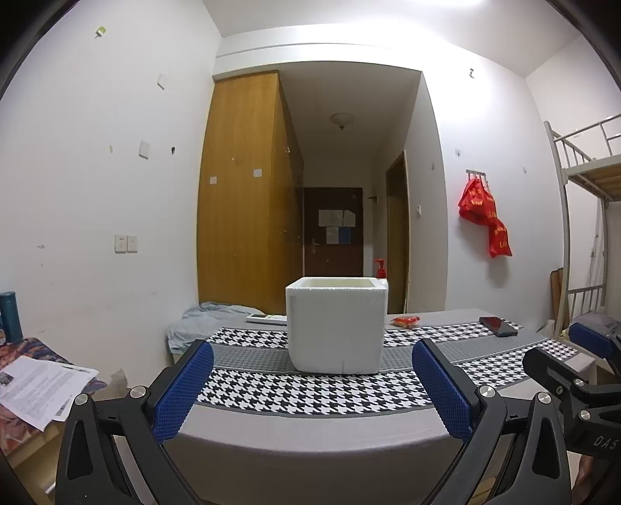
Q1. Locate the white foam box and estimate the distance from the camera (cm). Answer "can't see it" if you can't see it.
A1. 336,324, 40.3 cm

Q2. Point to the grey table. Answer "can't see it" if you can't see it.
A2. 310,427

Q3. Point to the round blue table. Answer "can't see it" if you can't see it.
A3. can't see it

